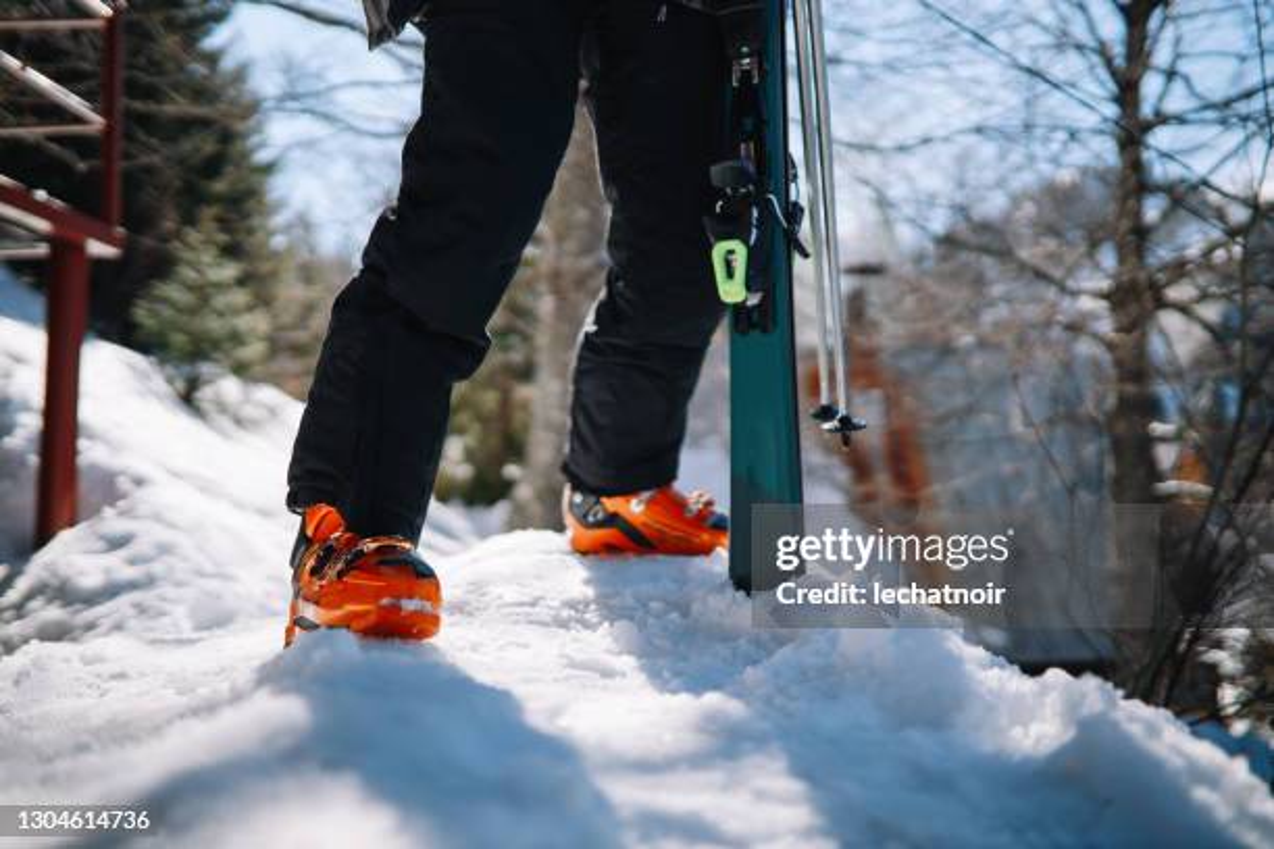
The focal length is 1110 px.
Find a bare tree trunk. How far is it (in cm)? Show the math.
Position in the image: (561, 323)
Endpoints: (536, 523), (581, 107)
Span in the image = √((581 − 536)² + (523 − 107)²) = 418 px
Real span ≈ 171.8 cm
Depth = focal length × real span / span in the image = 1110 × 171.8 / 418 = 456.2 cm
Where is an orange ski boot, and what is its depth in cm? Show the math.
Position in the image: (644, 523)
Endpoints: (563, 517), (727, 525)
Span in the image = √((727 − 563)² + (525 − 517)²) = 164 px
Real span ≈ 29.7 cm
Depth = focal length × real span / span in the image = 1110 × 29.7 / 164 = 201.0 cm
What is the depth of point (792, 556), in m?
1.770
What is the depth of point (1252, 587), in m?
1.849
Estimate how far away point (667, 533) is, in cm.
199.1
